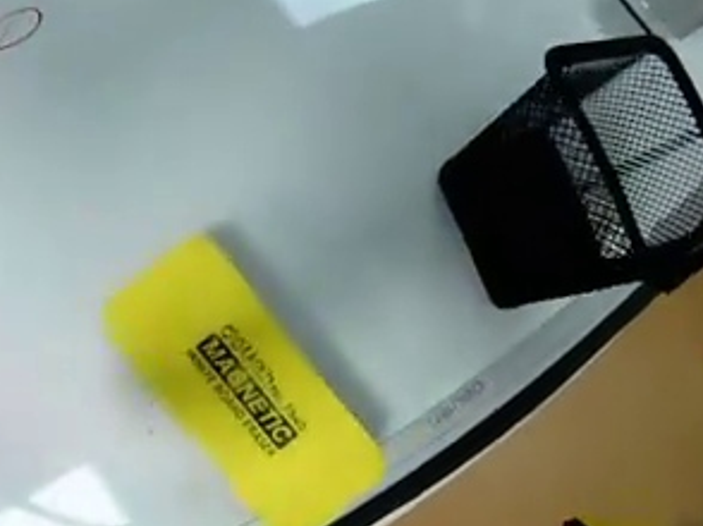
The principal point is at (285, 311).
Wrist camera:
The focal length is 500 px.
Query: where is the red circle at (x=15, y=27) relative to the camera? answer as x, y, z in meters, using x right, y down, z forward.
Result: (-0.136, -0.144, 0.203)
Query: Using a camera-centered coordinate system with x right, y down, z forward, where is the yellow rectangular eraser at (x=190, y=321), in meters?
Result: (-0.031, 0.005, 0.171)
